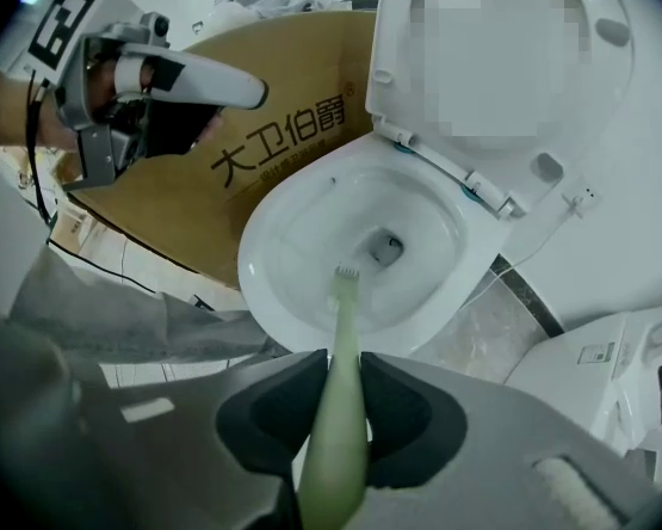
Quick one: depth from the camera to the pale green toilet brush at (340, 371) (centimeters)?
10.4
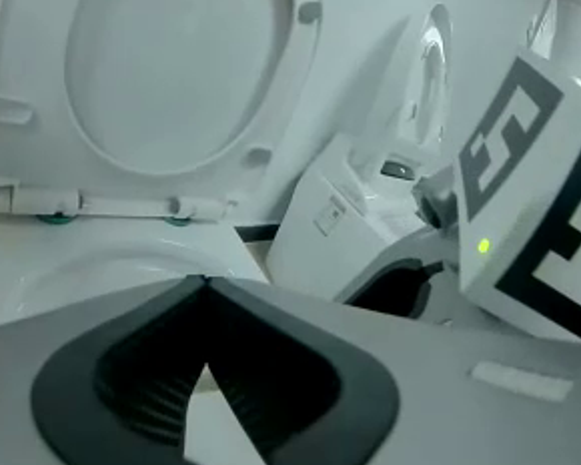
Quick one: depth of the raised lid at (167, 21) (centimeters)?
21.6
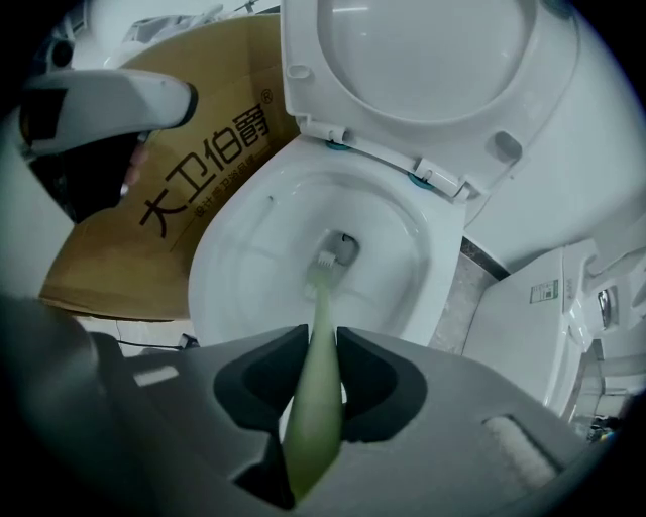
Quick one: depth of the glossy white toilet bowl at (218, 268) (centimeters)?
20.7
